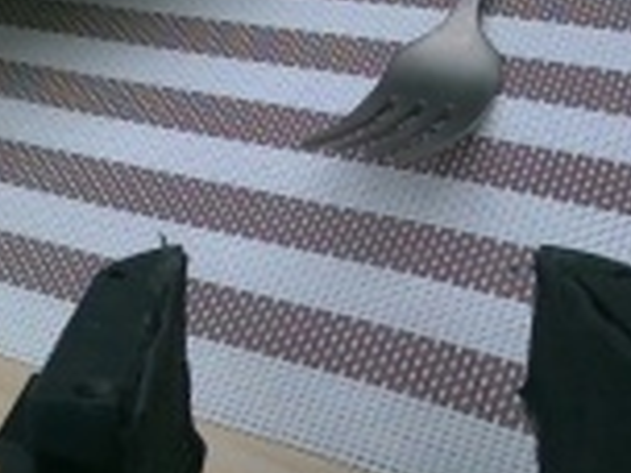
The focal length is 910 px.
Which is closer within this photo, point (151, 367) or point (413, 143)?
point (151, 367)

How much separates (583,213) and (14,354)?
109 mm

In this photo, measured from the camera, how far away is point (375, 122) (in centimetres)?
17.8

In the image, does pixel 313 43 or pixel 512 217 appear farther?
pixel 313 43

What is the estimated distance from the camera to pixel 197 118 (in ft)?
0.645

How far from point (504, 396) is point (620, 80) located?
0.236ft

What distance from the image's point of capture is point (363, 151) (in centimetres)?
17.7

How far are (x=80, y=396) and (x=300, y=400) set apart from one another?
8.5cm

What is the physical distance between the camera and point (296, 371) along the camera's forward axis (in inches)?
6.14

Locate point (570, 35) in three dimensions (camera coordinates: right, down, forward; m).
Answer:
(0.053, -0.042, 0.190)

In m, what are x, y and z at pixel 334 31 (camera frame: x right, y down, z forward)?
(0.004, -0.046, 0.205)

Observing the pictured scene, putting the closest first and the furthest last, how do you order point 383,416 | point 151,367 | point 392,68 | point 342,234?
point 151,367 → point 383,416 → point 342,234 → point 392,68

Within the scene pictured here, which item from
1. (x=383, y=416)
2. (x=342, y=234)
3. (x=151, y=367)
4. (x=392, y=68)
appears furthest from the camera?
(x=392, y=68)

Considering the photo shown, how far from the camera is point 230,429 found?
15.2cm

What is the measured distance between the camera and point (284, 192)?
0.589 feet

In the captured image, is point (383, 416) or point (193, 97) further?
point (193, 97)

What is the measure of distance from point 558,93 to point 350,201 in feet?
0.154

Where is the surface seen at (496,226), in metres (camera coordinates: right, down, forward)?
(0.033, -0.002, 0.166)

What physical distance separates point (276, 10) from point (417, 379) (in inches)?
4.00

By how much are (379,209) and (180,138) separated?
49 mm

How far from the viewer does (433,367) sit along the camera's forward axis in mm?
152

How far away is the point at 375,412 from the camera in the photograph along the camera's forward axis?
0.489 feet

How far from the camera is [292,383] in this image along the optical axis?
0.508 feet
